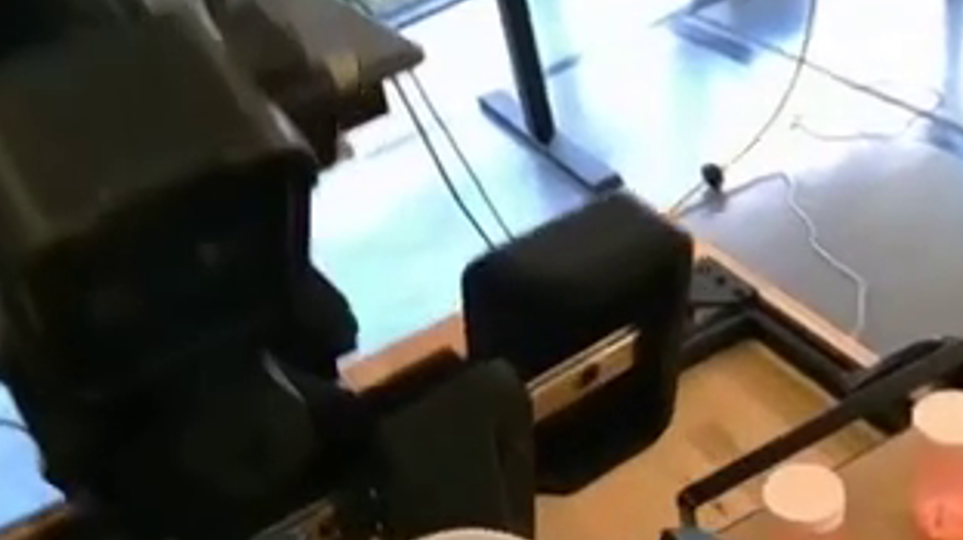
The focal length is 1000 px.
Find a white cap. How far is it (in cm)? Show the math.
Position in the image: (800, 489)
Edge pixels: (763, 498), (844, 498)
Size in the image = 844 − 763 = 81 px
Physical size ≈ 2.6 cm
Depth = focal length × physical size ÷ size in the image = 1000 × 2.6 ÷ 81 = 32.1 cm
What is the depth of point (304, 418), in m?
0.165
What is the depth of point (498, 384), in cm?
17.2
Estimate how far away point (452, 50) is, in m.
3.378
